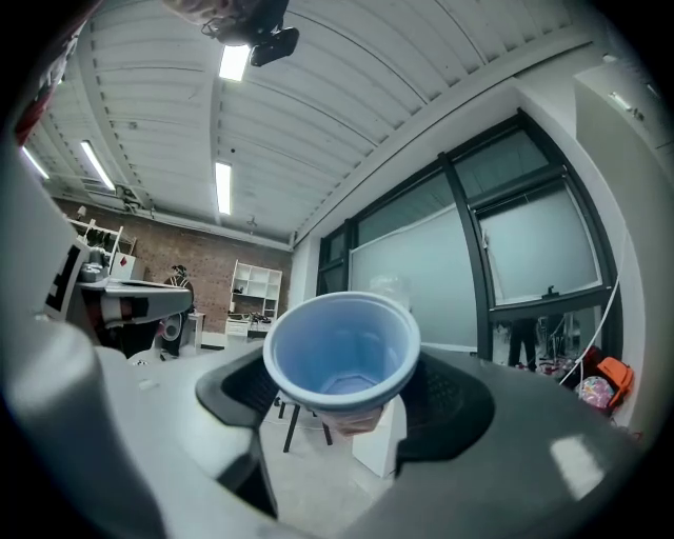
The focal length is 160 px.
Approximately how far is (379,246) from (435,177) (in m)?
1.05

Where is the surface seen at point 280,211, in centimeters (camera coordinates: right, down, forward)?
(-115.2, -106.8, 290.1)

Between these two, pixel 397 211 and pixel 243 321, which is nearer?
pixel 397 211

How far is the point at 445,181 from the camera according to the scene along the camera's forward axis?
1.36 m

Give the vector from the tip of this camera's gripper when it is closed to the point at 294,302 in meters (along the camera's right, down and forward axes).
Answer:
(-0.969, 0.748, 3.189)

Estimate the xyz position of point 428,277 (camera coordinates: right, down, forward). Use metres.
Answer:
(0.806, 0.108, 1.332)

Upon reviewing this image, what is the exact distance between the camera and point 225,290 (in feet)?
9.99

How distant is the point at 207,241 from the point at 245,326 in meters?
2.20

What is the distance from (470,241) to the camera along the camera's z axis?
981 millimetres

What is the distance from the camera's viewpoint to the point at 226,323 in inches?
89.87

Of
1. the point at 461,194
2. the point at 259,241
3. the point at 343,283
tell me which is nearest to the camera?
the point at 461,194

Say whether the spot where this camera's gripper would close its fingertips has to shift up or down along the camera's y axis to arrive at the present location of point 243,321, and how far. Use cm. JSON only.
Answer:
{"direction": "down", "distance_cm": 97.1}

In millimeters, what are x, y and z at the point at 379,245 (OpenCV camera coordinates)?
(507, -251, 1960)

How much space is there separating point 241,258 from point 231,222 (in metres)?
0.89

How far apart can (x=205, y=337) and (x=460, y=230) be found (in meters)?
4.44

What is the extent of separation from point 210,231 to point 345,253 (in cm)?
298.1

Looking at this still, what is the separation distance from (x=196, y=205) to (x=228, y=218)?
2.420 ft

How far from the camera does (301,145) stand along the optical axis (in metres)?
1.59

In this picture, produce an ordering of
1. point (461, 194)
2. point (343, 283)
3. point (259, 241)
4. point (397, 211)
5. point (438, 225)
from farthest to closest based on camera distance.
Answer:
1. point (259, 241)
2. point (343, 283)
3. point (397, 211)
4. point (438, 225)
5. point (461, 194)

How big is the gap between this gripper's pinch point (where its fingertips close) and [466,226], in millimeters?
1392

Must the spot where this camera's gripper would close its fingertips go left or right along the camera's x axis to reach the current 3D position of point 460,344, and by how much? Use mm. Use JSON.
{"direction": "right", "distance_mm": 937}

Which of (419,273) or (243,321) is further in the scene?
(243,321)

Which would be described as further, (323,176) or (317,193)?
(317,193)

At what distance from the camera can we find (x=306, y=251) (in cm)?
326.9

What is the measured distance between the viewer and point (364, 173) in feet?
5.83

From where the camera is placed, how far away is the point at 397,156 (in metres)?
1.41

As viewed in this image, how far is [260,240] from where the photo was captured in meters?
3.41
